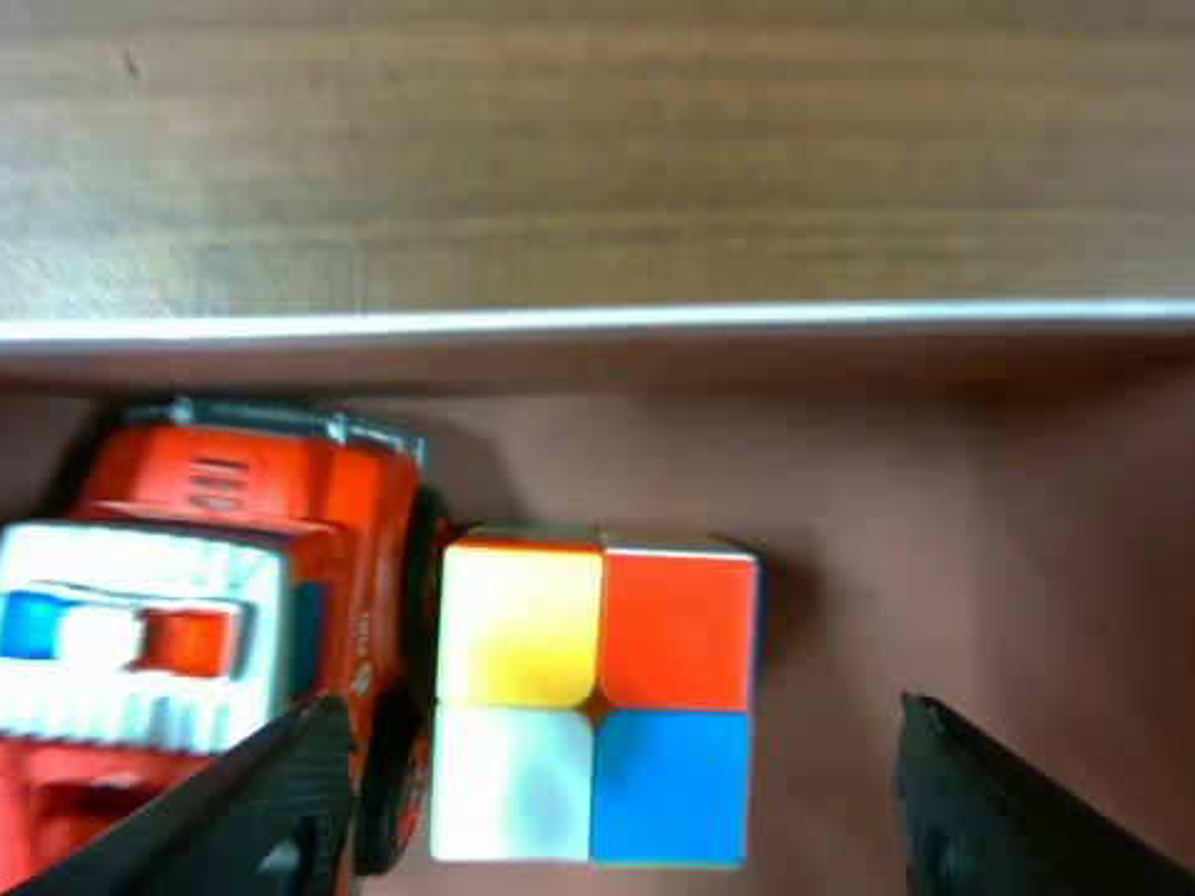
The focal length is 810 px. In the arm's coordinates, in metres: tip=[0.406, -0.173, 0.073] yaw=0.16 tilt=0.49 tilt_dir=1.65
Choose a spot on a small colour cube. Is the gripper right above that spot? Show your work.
Small colour cube: at (509, 825)
Where the gripper would land: (606, 617)
Offset right in the picture ≈ -0.014 m
Offset up in the picture ≈ -0.020 m
Picture right, in the arm's axes = (cos(yaw), sin(yaw)) = (cos(0.16), sin(0.16)) = (0.987, 0.159)
Picture up, in the arm's axes = (-sin(yaw), cos(yaw)) = (-0.159, 0.987)
Move = offset right * picture right + offset up * picture up = -0.014 * (0.987, 0.159) + (-0.020) * (-0.159, 0.987) = (-0.011, -0.022) m
Goal = tip + move = (0.406, -0.173) + (-0.011, -0.022) = (0.395, -0.195) m
Length of the move = sqrt((-0.011)^2 + (-0.022)^2) = 0.025 m
Lined up (within 0.02 m)? 0.025 >= 0.02, so no
